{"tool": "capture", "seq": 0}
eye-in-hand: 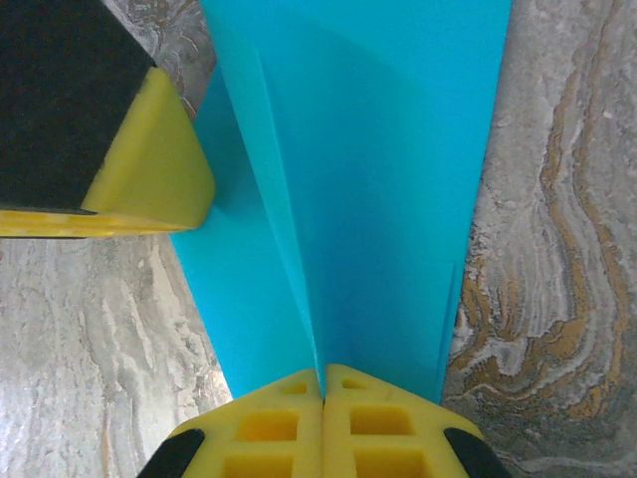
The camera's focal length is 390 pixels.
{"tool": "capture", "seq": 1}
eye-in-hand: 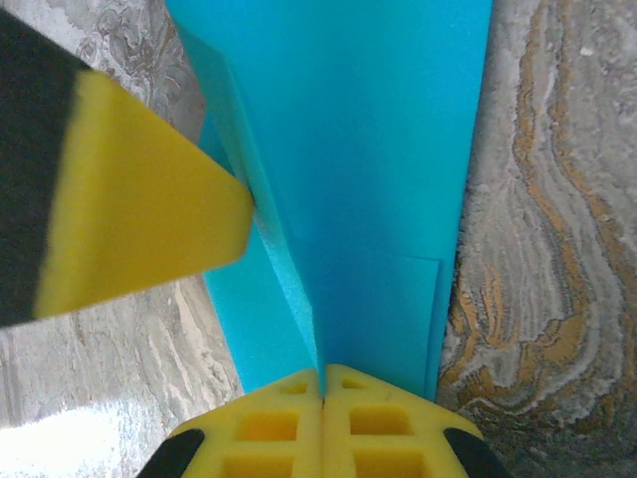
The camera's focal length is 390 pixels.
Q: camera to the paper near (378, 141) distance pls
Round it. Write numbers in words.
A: nine centimetres
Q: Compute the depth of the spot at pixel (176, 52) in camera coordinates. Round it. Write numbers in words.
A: sixteen centimetres
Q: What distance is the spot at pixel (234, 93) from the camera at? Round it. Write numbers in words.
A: thirteen centimetres
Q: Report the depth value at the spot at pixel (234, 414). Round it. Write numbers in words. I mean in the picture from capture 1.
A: seven centimetres
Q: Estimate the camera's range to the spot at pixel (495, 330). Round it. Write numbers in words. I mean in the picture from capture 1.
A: eight centimetres
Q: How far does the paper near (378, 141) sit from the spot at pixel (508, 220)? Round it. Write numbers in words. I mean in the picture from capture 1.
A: three centimetres
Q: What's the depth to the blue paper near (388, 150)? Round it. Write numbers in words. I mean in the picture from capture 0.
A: eleven centimetres
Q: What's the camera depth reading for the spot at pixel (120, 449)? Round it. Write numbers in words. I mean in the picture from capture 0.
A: twelve centimetres
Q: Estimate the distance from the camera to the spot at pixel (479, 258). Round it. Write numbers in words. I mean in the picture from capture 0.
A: nine centimetres
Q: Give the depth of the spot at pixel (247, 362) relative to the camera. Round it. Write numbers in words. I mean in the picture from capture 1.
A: eleven centimetres
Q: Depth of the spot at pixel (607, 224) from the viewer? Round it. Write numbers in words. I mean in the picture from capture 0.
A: nine centimetres
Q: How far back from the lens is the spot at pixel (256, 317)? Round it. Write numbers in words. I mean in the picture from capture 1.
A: eleven centimetres
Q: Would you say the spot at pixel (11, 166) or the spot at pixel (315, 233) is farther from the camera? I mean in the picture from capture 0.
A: the spot at pixel (315, 233)
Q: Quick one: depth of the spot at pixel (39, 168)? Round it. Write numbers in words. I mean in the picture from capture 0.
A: seven centimetres
